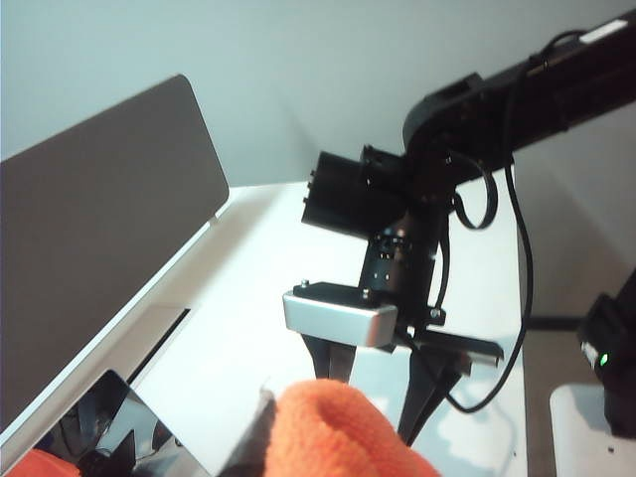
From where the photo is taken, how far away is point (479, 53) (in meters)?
1.150

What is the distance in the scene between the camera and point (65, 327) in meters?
0.739

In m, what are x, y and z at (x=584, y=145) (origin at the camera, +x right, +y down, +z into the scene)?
(0.699, -0.255, 1.228)

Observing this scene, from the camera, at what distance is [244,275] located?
35.11 inches

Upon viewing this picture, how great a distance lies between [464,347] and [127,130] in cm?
77.6

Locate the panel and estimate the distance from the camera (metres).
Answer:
(100, 229), 0.804 metres

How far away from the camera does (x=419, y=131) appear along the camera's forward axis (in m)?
0.317

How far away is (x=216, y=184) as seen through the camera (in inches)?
44.46

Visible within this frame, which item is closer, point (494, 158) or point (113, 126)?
point (494, 158)

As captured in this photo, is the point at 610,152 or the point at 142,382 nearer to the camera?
the point at 142,382

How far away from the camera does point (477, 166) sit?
0.319 m

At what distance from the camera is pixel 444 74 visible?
1203mm

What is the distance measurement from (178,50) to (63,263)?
87.0 centimetres

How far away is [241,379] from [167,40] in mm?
1110

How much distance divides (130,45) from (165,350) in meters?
1.056

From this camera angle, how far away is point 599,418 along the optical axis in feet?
1.583

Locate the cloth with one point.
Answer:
(343, 432)

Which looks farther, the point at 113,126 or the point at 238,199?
the point at 238,199

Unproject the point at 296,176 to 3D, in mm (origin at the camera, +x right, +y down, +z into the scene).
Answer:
(-101, -215, 1527)
